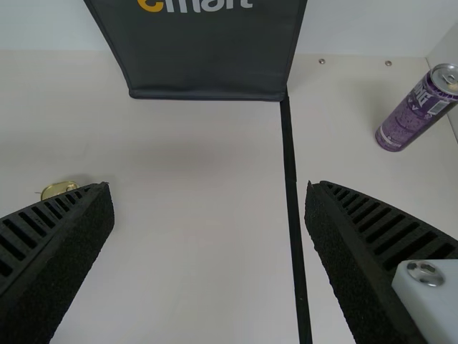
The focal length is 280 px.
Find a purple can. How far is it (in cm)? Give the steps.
Pixel: (415, 111)
Edges: (407, 94), (435, 122)
Size in the image = √((435 − 407)² + (122 − 94)²) = 40 px
True size ≈ 5.7 cm
Depth = focal length × true size ÷ size in the image = 280 × 5.7 ÷ 40 = 39.9 cm
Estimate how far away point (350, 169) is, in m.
0.483
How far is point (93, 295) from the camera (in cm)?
39.6
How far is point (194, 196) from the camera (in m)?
0.460
